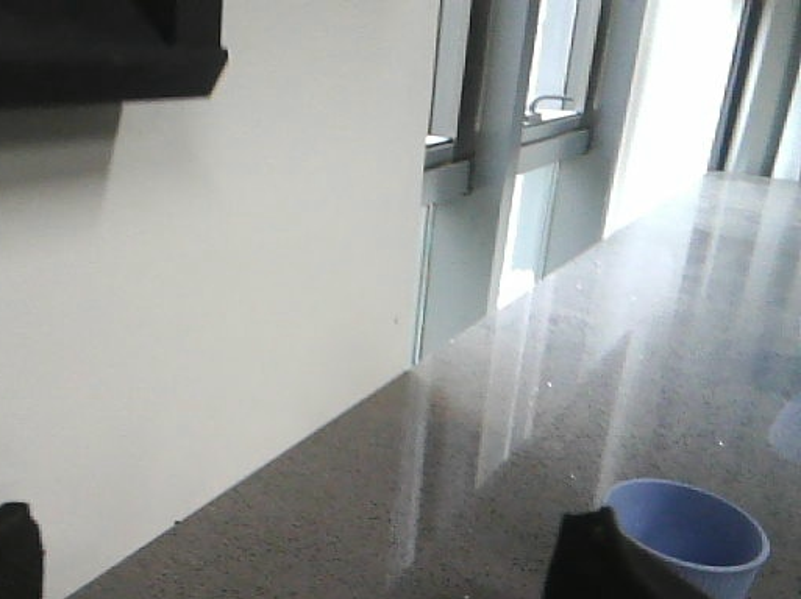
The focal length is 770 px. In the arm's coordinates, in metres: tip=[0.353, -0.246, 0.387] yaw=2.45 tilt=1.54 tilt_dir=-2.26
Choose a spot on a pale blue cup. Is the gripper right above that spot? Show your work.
Pale blue cup: pixel (709, 538)
Where the gripper would land: below the picture
Offset right in the picture ≈ 0.234 m
Offset up in the picture ≈ 0.268 m
Picture right, in the arm's axes = (cos(yaw), sin(yaw)) = (cos(2.45), sin(2.45)) = (-0.770, 0.638)
Picture up, in the arm's axes = (-sin(yaw), cos(yaw)) = (-0.638, -0.770)
Move = offset right · picture right + offset up · picture up = 0.234 · (-0.770, 0.638) + 0.268 · (-0.638, -0.770) = (-0.351, -0.057) m
Goal = tip + move = (0.353, -0.246) + (-0.351, -0.057) = (0.002, -0.303) m
Distance to move = √((-0.351)² + (-0.057)²) = 0.356 m
Lined up (within 0.02 m)? 0.356 ≥ 0.02, so no
